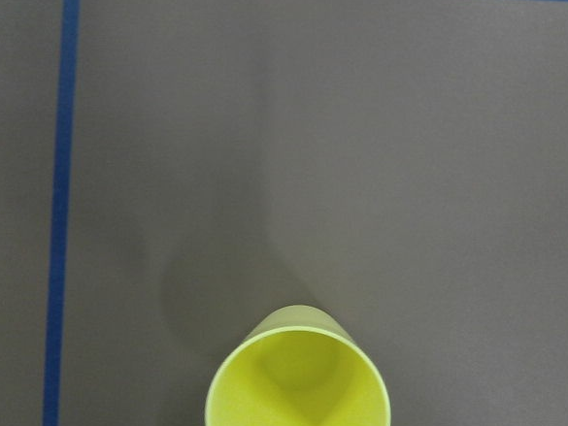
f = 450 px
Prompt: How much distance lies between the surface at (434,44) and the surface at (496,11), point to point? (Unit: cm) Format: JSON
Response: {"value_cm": 4.0}

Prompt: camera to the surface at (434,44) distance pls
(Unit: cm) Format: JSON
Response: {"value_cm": 26.2}

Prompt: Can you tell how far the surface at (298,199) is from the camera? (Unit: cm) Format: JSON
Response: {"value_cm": 26.7}

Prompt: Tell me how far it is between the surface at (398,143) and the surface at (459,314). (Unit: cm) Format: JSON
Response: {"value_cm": 10.8}

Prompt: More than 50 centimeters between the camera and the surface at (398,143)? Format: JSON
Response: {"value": false}

